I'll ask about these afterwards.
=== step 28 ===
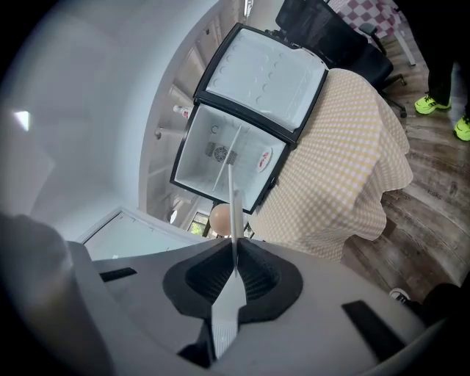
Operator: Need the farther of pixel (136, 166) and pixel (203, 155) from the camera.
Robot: pixel (136, 166)
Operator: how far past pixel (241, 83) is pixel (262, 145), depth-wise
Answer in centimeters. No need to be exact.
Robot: 33 centimeters
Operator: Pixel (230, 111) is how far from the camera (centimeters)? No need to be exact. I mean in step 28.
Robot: 39 centimeters
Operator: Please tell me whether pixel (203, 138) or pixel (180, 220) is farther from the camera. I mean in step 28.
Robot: pixel (180, 220)
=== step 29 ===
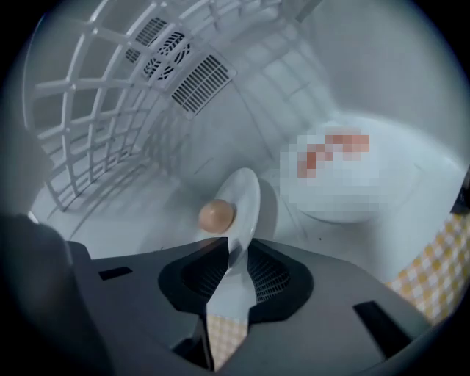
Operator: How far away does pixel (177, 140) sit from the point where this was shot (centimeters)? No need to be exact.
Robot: 17 centimeters
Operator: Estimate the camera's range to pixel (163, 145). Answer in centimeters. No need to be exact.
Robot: 18 centimeters
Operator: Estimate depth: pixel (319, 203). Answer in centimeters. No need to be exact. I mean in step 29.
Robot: 9 centimeters
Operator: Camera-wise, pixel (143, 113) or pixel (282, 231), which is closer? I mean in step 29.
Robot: pixel (282, 231)
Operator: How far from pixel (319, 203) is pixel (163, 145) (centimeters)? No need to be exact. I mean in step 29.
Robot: 25 centimeters
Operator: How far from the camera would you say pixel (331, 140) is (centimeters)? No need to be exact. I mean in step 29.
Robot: 12 centimeters
